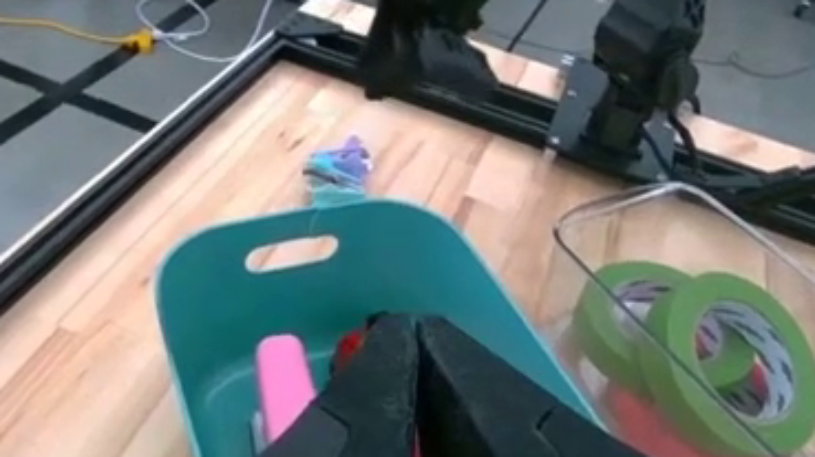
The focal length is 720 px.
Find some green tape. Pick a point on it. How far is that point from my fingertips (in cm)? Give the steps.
Where the fingertips would meet: pixel (419, 352), depth ≈ 11.0 cm
Green tape: pixel (723, 296), depth ≈ 47.8 cm
Ahead = object depth − fingertip depth = 47.8 − 11.0 = 36.8 cm
Right of the fingertips ≈ 23.9 cm
Down from the fingertips ≈ 2.8 cm
Straight-line distance = √(ahead² + right² + down²) = √(36.8² + 23.9² + 2.8²) = 44.0 cm
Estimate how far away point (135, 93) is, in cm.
219.5
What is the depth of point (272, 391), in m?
0.385
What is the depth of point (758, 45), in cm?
312.8
